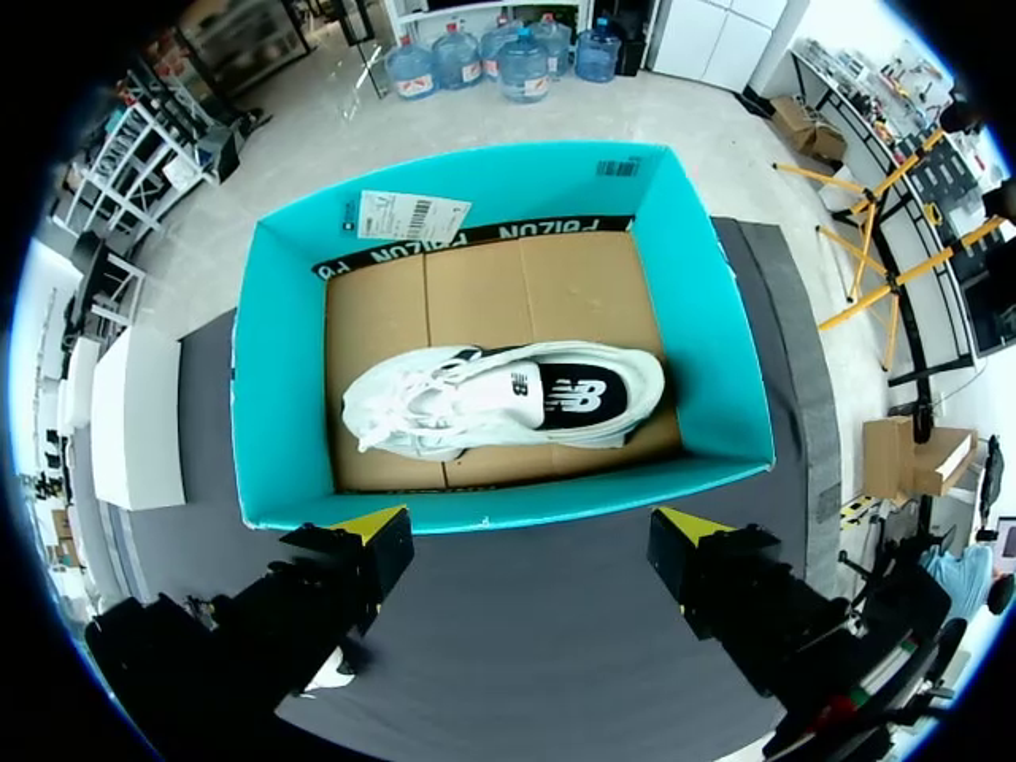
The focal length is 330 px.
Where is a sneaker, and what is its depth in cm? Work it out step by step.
Location: (432, 404)
Endpoints: (501, 350), (505, 445)
Apparent size = sqrt((505 - 501)^2 + (445 - 350)^2) = 95 px
Actual size: about 7.3 cm
Depth = focal length * actual size / apparent size = 330 * 7.3 / 95 = 25.4 cm
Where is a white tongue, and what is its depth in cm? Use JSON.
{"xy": [510, 389], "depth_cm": 25.0}
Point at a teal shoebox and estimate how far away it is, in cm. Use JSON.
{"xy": [531, 189], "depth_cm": 28.0}
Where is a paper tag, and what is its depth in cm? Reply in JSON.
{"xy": [389, 215], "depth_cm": 27.5}
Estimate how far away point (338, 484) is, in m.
0.324
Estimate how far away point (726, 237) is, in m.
0.380
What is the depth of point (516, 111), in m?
1.380
